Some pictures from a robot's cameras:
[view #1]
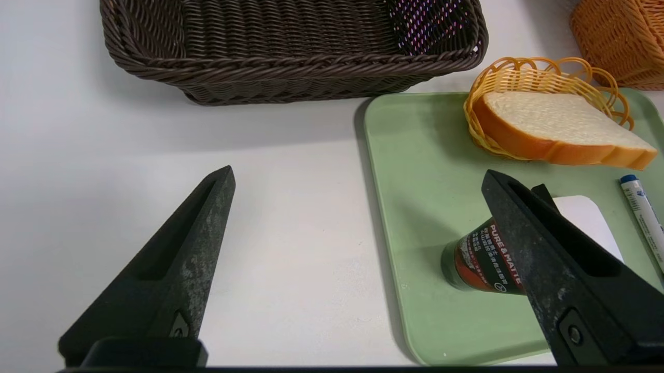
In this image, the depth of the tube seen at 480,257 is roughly 10.1 in.
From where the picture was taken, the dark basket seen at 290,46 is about 14.1 in away.
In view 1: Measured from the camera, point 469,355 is 11.4 in away.
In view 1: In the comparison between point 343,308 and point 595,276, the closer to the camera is point 595,276.
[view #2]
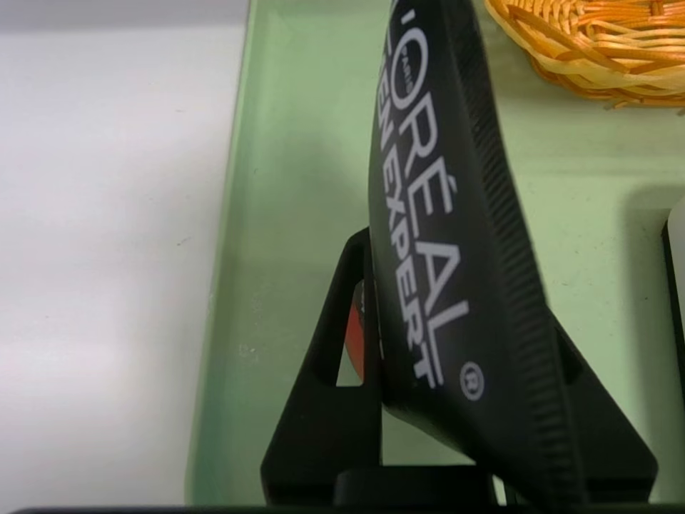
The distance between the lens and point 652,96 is 6.6 in.
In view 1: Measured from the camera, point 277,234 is 11.8 in away.
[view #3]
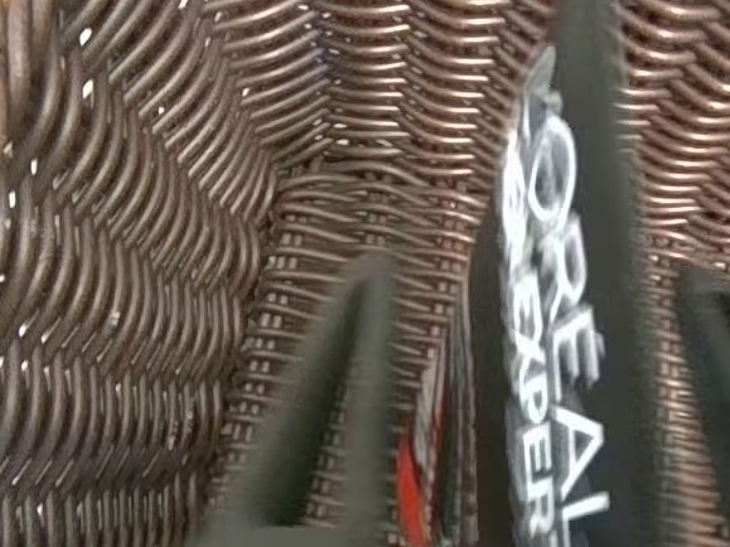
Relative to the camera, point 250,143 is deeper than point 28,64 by 2.9 in.
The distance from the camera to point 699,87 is 6.7 in.
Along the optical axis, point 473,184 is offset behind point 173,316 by 1.6 in.
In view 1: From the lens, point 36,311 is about 9.9 in away.
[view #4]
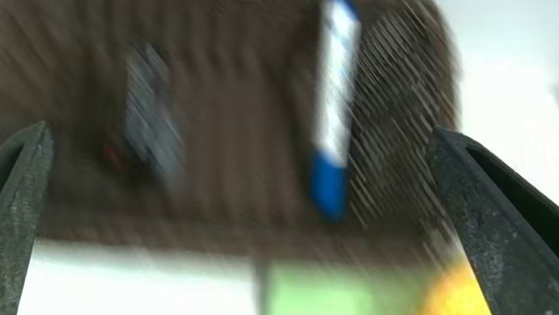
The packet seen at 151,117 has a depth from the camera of 15.2 in.
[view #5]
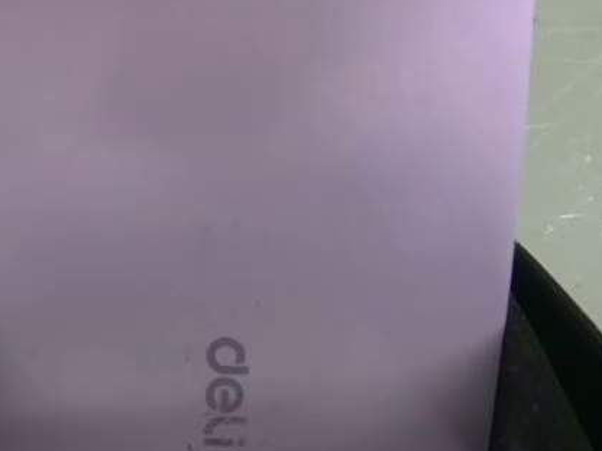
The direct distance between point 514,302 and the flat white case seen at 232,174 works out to 1.4 in.
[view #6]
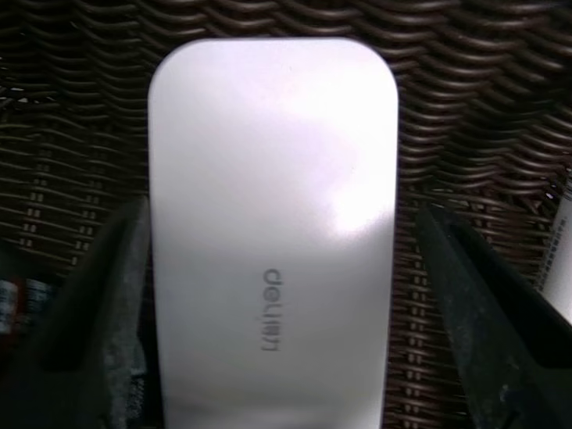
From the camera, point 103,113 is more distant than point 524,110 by 1.2 in.
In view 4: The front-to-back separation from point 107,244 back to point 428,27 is 3.8 in.
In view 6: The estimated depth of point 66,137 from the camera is 7.4 in.
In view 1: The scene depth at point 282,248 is 11.7 in.
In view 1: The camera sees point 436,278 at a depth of 12.2 in.
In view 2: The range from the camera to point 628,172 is 6.8 in.
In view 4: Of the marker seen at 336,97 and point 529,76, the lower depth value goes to the marker seen at 336,97.
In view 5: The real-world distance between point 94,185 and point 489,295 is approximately 1.8 in.
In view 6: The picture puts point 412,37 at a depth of 5.3 in.
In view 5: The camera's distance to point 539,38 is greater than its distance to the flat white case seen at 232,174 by 0.9 in.
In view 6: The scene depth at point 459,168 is 7.6 in.
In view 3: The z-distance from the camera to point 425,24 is 6.8 in.
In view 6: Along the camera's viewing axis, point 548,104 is 6.0 in out.
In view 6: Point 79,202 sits 7.2 in from the camera.
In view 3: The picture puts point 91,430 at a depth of 6.1 in.
